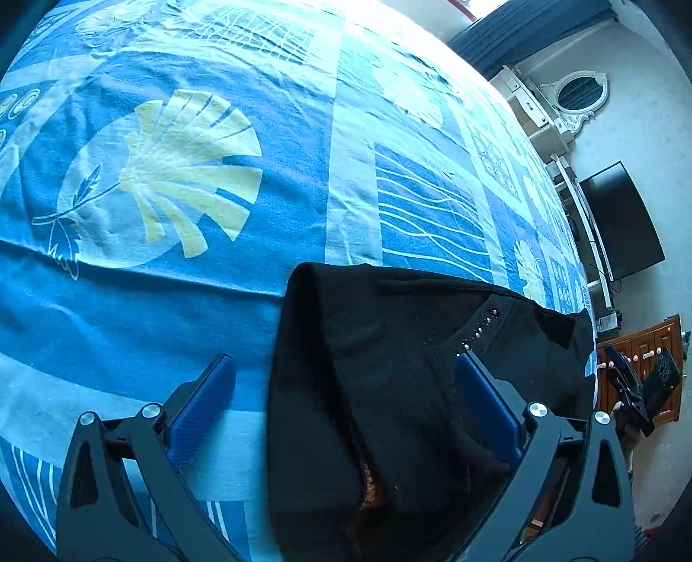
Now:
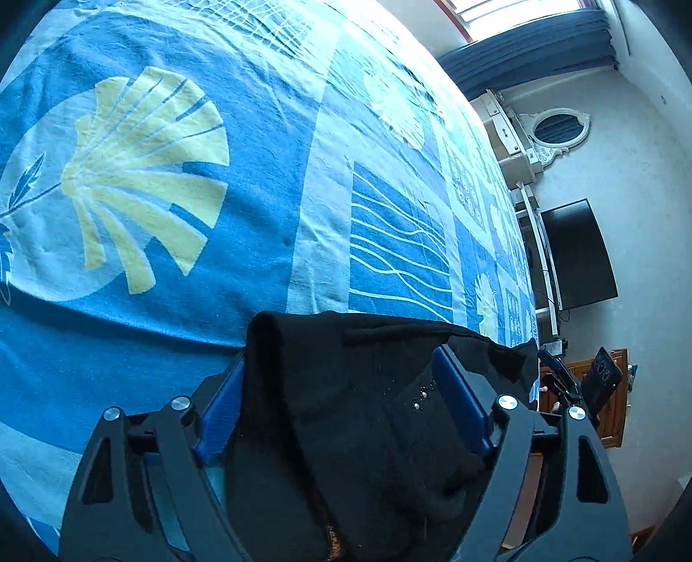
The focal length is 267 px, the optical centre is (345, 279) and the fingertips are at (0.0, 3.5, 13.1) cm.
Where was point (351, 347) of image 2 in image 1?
[386, 296]
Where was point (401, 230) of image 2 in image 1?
[428, 199]
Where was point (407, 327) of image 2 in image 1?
[442, 282]
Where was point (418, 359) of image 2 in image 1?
[456, 314]
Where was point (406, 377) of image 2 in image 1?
[445, 330]
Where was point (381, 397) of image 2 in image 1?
[420, 344]
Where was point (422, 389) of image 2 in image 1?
[464, 342]
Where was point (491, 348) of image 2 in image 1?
[538, 312]
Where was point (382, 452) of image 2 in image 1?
[423, 396]
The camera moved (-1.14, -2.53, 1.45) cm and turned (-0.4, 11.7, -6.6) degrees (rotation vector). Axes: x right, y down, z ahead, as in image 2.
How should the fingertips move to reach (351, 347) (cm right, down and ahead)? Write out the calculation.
Same point in image 1: (386, 296)
Lens distortion: small
With the camera's turn undone = (386, 296) rotated by (0.4, -11.7, 6.6) degrees = (329, 295)
Shift in y = 295 − 347 = -52 px
Pixels from centre = 295 − 279 = 16 px
Depth = (focal length × move down − pixels from centre × move ahead) / shift = (267 × (-2.53) − 16 × 1.45) / (-52) = (-675.51 − 23.2) / (-52) = -698.71 / (-52) = 13.4 cm
Right of the camera = (x − centre x) × depth / focal length = (351 − 345) × 13.4 / 267 = 0.3 cm
Down from the camera = (y − centre y) × depth / focal length = (347 − 279) × 13.4 / 267 = 3.4 cm
Offset = (right, down, depth) − fingertips = (0.3, 3.4, 13.4) − (0.0, 3.5, 13.1) = (0.3, -0.1, 0.3) cm
Between the fingers? yes
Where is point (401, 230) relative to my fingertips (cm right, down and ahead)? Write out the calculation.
Same point in image 1: (428, 199)
Lens distortion: too large to triangulate
Estimated depth ≈ 21.3 cm
Right of the camera ≈ 4.6 cm
Down from the camera ≈ -4.0 cm
Offset = (right, down, depth) − fingertips = (4.6, -4.0, 21.3) − (0.0, 3.5, 13.1) = (4.6, -7.5, 8.2) cm
Between the fingers? no
